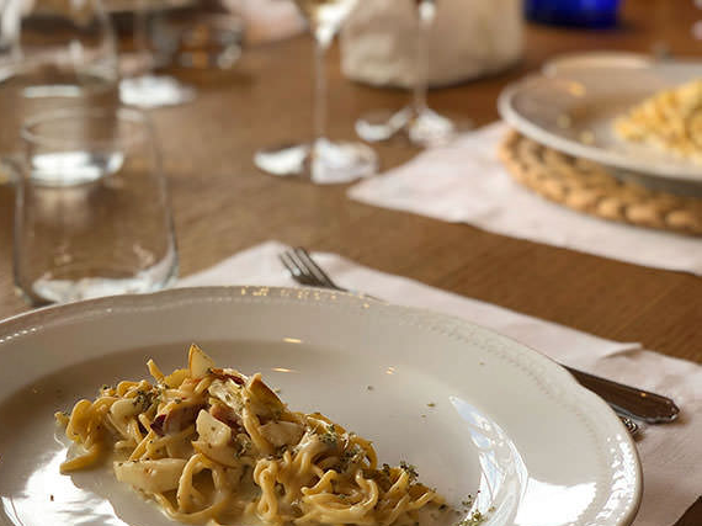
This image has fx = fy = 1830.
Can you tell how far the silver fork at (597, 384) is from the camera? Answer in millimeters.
802 millimeters
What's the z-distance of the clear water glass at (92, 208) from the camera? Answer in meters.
0.928 meters
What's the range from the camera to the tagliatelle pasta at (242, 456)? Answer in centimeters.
69.0 centimeters
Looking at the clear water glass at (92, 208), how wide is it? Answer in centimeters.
7.7 centimeters
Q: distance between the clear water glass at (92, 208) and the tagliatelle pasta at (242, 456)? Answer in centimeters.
27.3 centimeters
